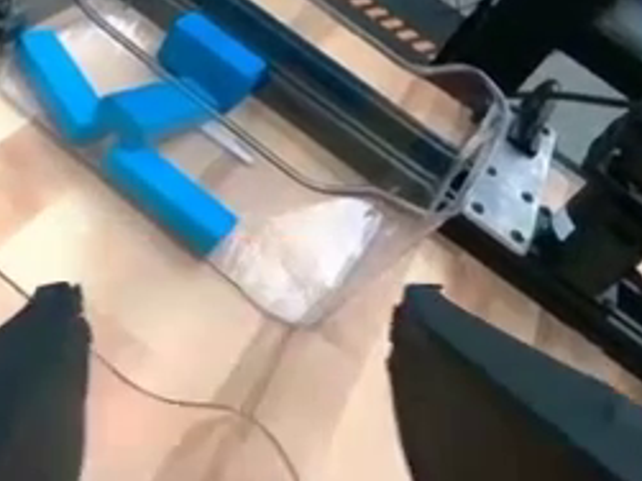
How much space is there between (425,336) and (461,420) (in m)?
0.01

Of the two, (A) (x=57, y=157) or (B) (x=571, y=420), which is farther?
(A) (x=57, y=157)

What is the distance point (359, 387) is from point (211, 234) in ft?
0.35

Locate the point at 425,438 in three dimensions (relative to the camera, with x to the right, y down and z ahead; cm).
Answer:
(1.1, 2.2, 9.8)

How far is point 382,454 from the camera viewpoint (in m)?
0.41

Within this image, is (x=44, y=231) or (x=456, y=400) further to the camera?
(x=44, y=231)

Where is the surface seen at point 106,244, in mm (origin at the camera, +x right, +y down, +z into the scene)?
(-106, 2, 400)

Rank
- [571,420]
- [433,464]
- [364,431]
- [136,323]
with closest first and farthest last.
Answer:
1. [571,420]
2. [433,464]
3. [136,323]
4. [364,431]

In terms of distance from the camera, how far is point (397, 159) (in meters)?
0.57

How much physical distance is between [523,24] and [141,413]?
696 millimetres

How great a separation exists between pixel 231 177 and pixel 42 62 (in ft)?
0.42

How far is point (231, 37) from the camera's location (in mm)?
575

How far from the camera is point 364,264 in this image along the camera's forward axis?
50.0 centimetres

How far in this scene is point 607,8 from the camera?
0.88 m

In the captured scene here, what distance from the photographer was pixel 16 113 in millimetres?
422

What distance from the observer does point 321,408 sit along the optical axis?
1.347 feet

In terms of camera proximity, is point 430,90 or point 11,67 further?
point 430,90

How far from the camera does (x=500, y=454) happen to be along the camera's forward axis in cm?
8.3

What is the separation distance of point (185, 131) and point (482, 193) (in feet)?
0.70

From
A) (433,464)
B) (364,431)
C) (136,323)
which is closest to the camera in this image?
(433,464)

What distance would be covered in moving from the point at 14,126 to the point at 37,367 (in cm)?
37.0

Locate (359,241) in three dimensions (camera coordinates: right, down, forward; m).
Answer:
(0.021, 0.000, 0.511)

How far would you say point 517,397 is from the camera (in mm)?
79
